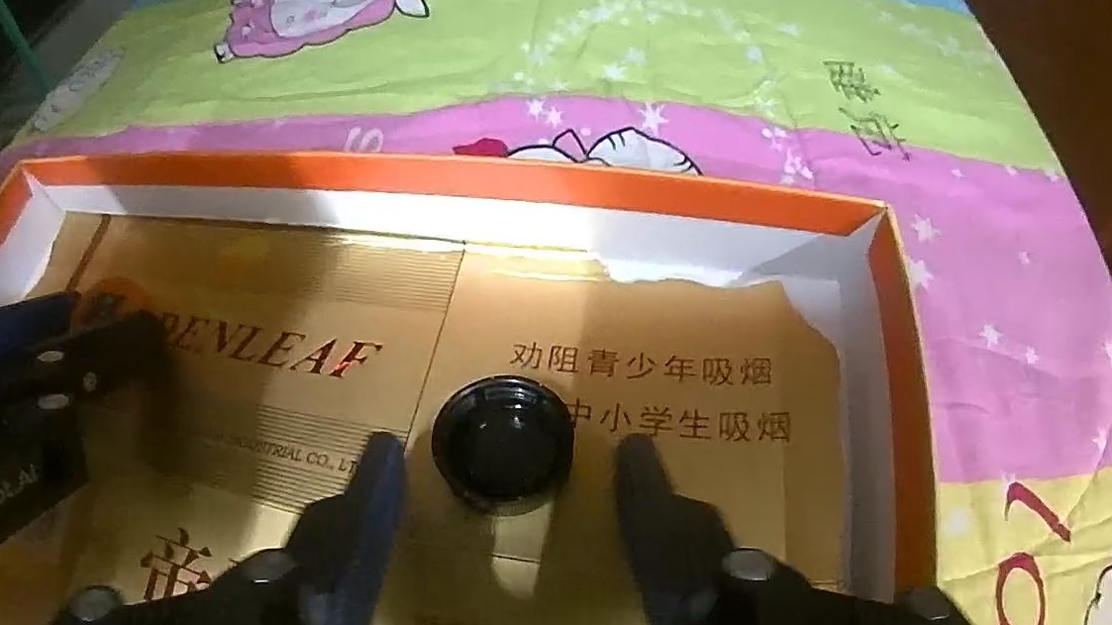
Camera-to-black bottle cap seen at x=499, y=440 range in inches? Answer in a sentence.
=> The distance from the camera to the black bottle cap seen at x=499, y=440 is 5.1 in.
What distance is the table cloth seen at x=626, y=29 from the camera at in inches? Answer in a sentence.
=> The distance between the lens and the table cloth seen at x=626, y=29 is 9.4 in.
Tell me the width of the black bottle cap seen at x=499, y=440 in the real world. [inches] Answer in a sentence.
=> The width of the black bottle cap seen at x=499, y=440 is 1.2 in.
Distance between the black bottle cap seen at x=499, y=440 and the table cloth seen at x=626, y=29 please
[inches] Answer in a sentence.
=> Between the black bottle cap seen at x=499, y=440 and the table cloth seen at x=626, y=29, the distance is 7.3 in.
